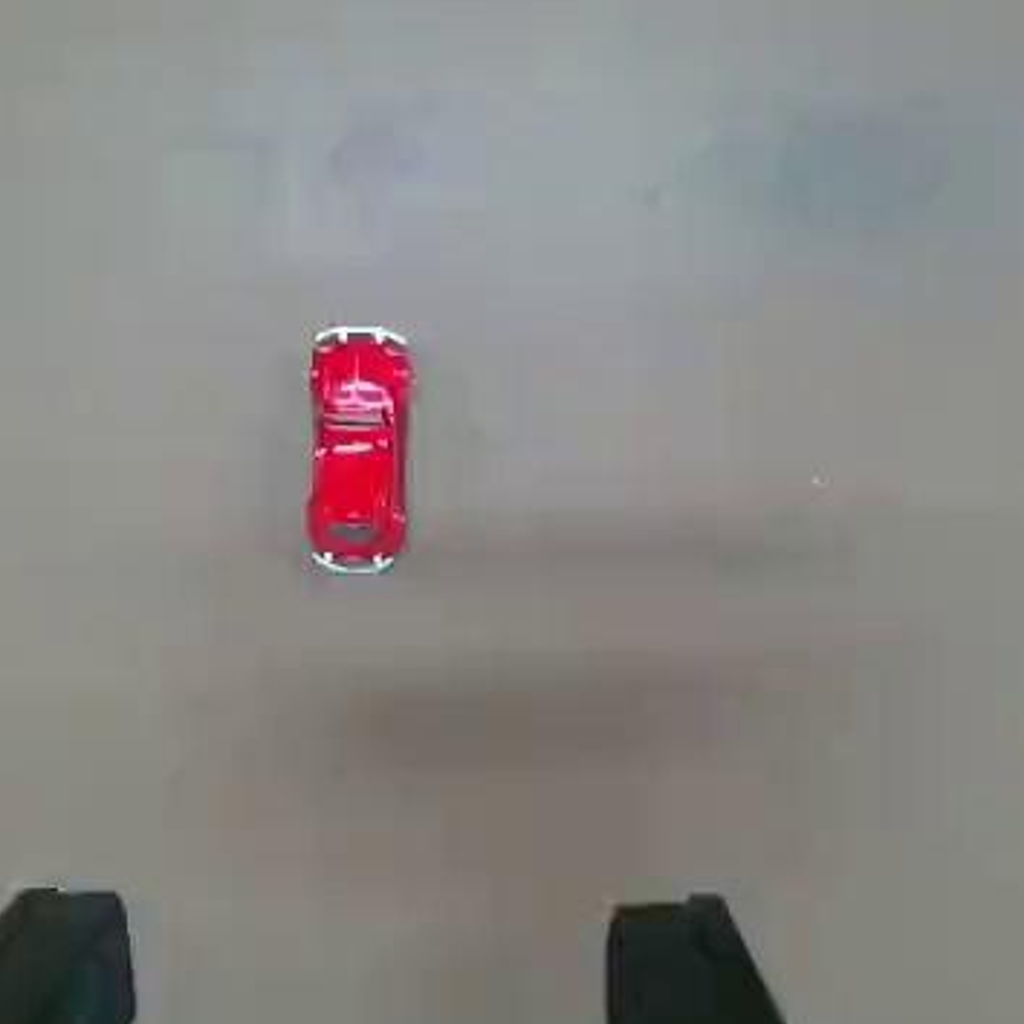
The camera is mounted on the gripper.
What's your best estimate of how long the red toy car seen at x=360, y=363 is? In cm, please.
around 11.6 centimeters

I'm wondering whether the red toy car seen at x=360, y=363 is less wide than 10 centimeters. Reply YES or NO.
YES

